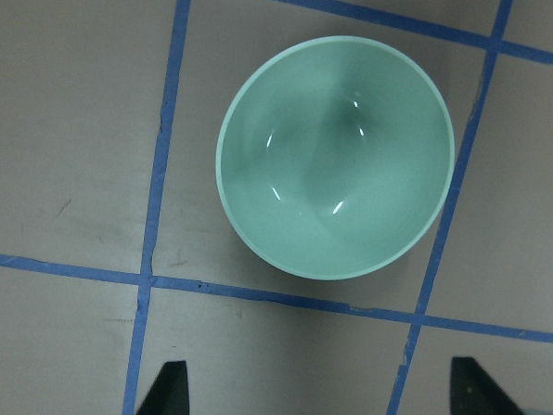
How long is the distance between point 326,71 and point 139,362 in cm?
28.6

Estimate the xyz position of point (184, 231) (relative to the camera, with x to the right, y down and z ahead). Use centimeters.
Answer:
(-7.6, 2.0, 35.4)

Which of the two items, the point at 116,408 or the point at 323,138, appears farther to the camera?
the point at 116,408

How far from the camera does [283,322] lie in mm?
376

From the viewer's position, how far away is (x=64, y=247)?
1.148ft

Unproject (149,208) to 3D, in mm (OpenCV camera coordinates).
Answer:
(-102, 1, 348)

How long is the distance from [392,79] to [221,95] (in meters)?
0.13

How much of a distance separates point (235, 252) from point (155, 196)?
7.9 centimetres

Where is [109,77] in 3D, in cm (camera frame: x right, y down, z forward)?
(-12.6, -9.8, 32.6)

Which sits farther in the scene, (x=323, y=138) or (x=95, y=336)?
(x=95, y=336)

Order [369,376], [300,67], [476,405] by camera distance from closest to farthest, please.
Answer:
1. [476,405]
2. [300,67]
3. [369,376]

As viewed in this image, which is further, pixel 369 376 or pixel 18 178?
pixel 369 376

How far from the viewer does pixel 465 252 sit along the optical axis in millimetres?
374

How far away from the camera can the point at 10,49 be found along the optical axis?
1.044 feet

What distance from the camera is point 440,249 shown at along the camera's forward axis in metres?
0.37

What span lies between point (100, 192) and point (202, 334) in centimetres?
14.7

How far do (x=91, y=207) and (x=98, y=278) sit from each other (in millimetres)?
60

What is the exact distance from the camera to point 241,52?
0.33 metres

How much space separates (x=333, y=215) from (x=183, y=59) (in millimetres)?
165

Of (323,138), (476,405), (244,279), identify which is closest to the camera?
(476,405)

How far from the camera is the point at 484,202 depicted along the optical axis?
366 millimetres

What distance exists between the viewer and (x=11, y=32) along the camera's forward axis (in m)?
0.32

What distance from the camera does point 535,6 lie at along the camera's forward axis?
0.34 metres
